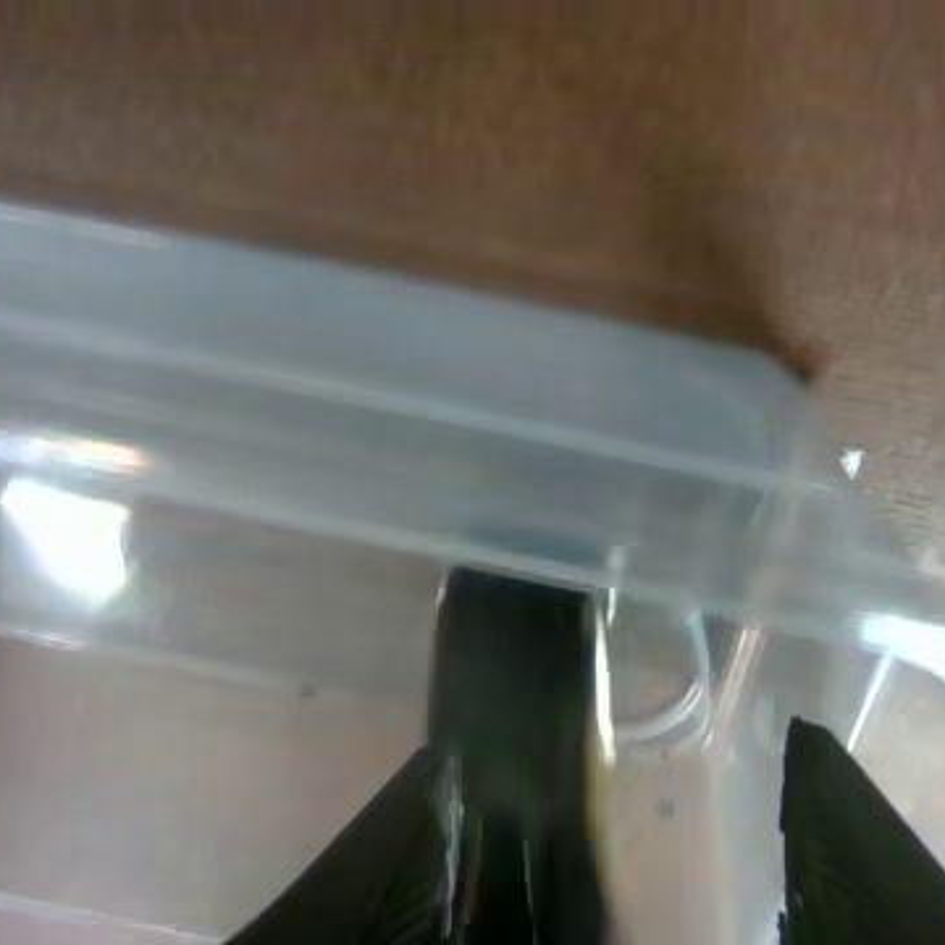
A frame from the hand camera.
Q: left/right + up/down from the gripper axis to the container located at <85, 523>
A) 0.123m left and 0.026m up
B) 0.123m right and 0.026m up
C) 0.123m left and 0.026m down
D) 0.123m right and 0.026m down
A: C
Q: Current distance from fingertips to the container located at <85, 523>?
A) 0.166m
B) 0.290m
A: A
